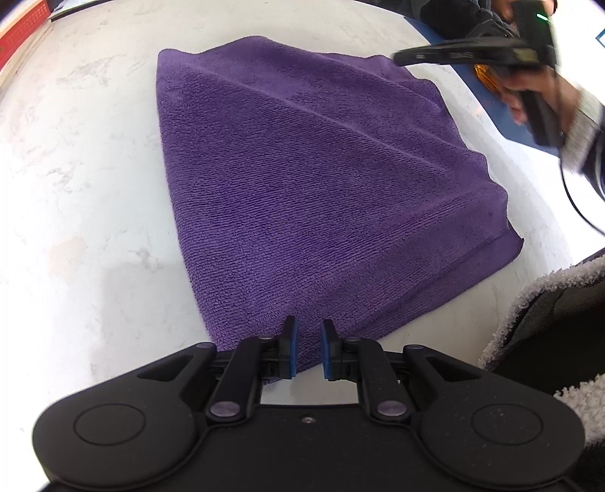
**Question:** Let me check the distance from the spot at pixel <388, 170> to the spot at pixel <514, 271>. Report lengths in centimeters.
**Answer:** 18.7

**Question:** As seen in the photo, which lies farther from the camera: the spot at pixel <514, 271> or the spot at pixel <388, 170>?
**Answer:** spot at pixel <514, 271>

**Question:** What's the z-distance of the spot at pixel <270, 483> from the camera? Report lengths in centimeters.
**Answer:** 3.8

